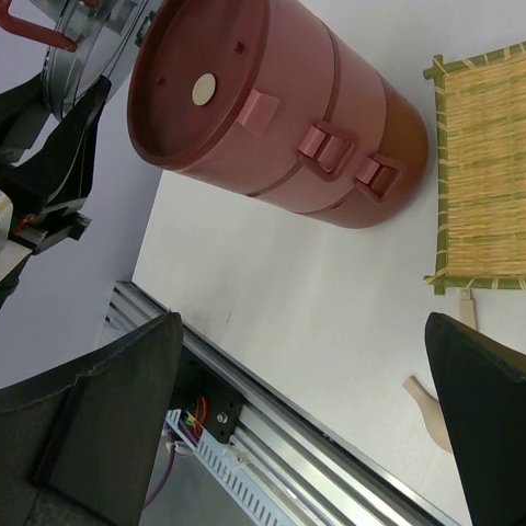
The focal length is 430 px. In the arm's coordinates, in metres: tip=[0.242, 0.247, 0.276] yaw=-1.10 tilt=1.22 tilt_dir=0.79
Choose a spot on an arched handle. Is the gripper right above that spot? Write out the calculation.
Arched handle: pixel (22, 27)
Where the gripper would land: (522, 347)
Error right in the picture ≈ -0.100 m
Error up in the picture ≈ 0.134 m
Picture right, in the arm's axes = (cos(yaw), sin(yaw)) = (cos(-1.10), sin(-1.10)) = (0.454, -0.891)
Picture up, in the arm's axes = (-sin(yaw), cos(yaw)) = (0.891, 0.454)
Move = error right × picture right + error up × picture up = -0.100 × (0.454, -0.891) + 0.134 × (0.891, 0.454) = (0.074, 0.150) m
Goal = tip + move = (0.242, 0.247) + (0.074, 0.150) = (0.316, 0.397) m
Length of the move = √(0.074² + 0.150²) = 0.167 m
Lined up (within 0.02 m)? 0.167 ≥ 0.02, so no
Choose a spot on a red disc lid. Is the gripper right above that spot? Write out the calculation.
Red disc lid: pixel (202, 49)
Where the gripper would land: (522, 347)
Error right in the picture ≈ -0.114 m
Error up in the picture ≈ 0.195 m
Picture right, in the arm's axes = (cos(yaw), sin(yaw)) = (cos(-1.10), sin(-1.10)) = (0.454, -0.891)
Picture up, in the arm's axes = (-sin(yaw), cos(yaw)) = (0.891, 0.454)
Move = error right × picture right + error up × picture up = -0.114 × (0.454, -0.891) + 0.195 × (0.891, 0.454) = (0.122, 0.190) m
Goal = tip + move = (0.242, 0.247) + (0.122, 0.190) = (0.364, 0.437) m
Length of the move = √(0.122² + 0.190²) = 0.226 m
Lined up (within 0.02 m)? 0.226 ≥ 0.02, so no
